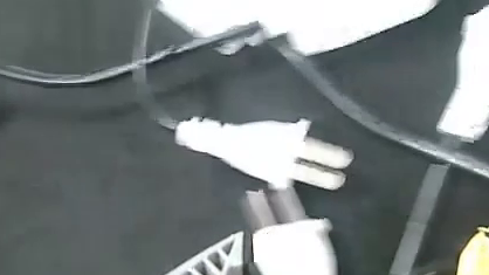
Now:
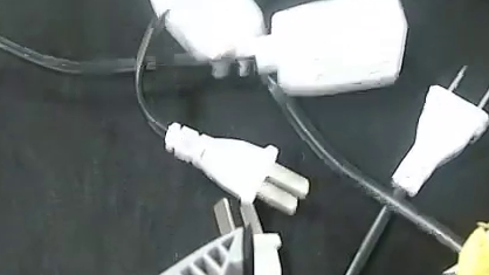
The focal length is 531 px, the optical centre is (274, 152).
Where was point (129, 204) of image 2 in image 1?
[161, 213]
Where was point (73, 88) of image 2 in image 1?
[83, 101]
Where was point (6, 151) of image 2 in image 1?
[30, 181]
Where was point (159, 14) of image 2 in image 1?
[152, 1]
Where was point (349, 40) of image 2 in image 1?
out of view
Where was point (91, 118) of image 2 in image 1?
[107, 129]
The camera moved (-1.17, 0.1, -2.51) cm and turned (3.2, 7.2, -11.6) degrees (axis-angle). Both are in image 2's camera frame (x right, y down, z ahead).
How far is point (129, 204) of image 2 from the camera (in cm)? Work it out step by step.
Same point in image 1: (161, 213)
Lens distortion: small
Without the rotation = (161, 213) rotated by (-3.2, -7.2, 11.6) degrees = (75, 214)
Disparity in x = 75 - 129 = -54 px
Pixels from centre = 75 - 274 = -199 px
Depth = (focal length * move right - pixels from centre * move ahead) / disparity = (531 * (-1.17) - (-199) * (-2.51)) / (-54) = (-621.27 - 499.49) / (-54) = -1120.76 / (-54) = 20.8 cm
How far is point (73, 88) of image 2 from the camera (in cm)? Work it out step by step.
Same point in image 1: (83, 101)
Lens distortion: small
Without the rotation = (83, 101) rotated by (-3.2, -7.2, 11.6) degrees = (18, 83)
Disparity in x = 18 - 73 = -55 px
Pixels from centre = 18 - 274 = -256 px
Depth = (focal length * move right - pixels from centre * move ahead) / disparity = (531 * (-1.17) - (-256) * (-2.51)) / (-55) = (-621.27 - 642.56) / (-55) = -1263.83 / (-55) = 23.0 cm
